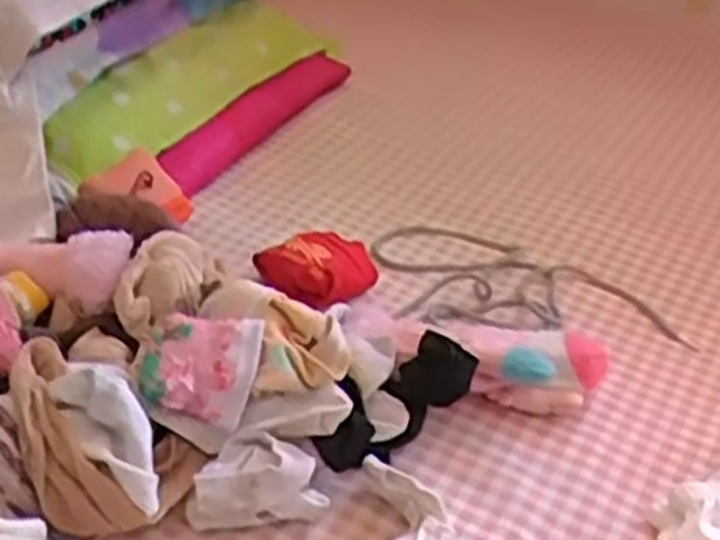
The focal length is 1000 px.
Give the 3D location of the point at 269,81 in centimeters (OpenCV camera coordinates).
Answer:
(-9.0, -18.8, 99.3)

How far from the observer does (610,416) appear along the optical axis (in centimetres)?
74.9

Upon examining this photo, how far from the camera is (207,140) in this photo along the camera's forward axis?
93.1 cm

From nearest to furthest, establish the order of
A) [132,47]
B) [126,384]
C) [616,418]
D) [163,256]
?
[126,384] < [163,256] < [616,418] < [132,47]

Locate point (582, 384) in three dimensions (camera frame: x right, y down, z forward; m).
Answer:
(0.162, 0.083, 0.737)

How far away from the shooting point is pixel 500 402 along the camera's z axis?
2.376ft

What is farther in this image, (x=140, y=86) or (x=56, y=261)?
(x=140, y=86)

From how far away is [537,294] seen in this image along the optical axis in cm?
84.5

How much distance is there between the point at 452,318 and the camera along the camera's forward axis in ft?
2.684

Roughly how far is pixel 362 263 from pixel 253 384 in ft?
0.744

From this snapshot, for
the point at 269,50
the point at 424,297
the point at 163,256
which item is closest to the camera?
the point at 163,256

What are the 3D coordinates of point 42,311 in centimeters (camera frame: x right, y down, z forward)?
(-21.8, 2.8, 67.8)

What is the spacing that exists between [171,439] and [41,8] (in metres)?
0.373

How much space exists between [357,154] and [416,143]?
74 millimetres

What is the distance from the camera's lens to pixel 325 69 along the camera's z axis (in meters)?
1.048

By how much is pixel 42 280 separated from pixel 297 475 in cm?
22.8

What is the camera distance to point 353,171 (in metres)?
0.973

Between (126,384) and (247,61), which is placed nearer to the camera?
(126,384)

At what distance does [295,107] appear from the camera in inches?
39.60

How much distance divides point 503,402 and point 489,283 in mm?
154

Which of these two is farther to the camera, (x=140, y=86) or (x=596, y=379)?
(x=140, y=86)

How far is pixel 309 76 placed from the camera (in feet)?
3.390

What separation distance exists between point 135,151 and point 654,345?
455mm
